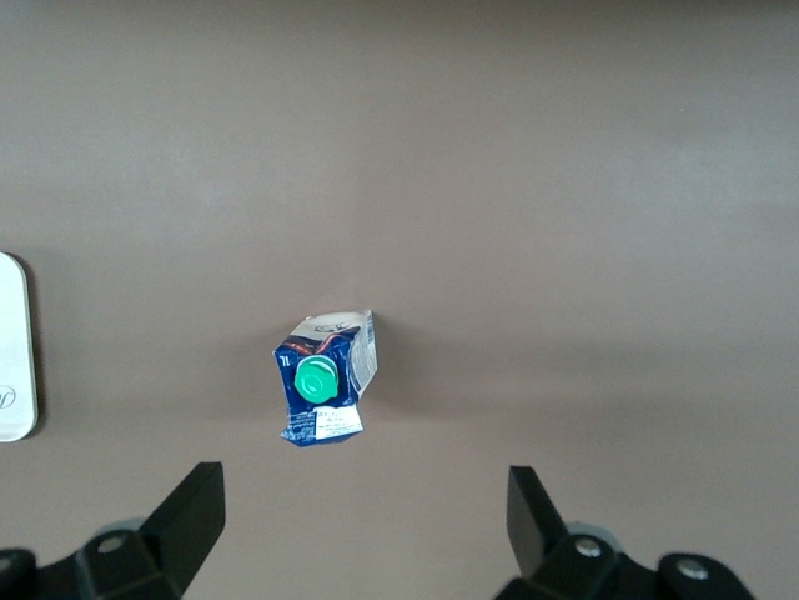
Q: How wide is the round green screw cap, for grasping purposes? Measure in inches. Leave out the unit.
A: 1.3
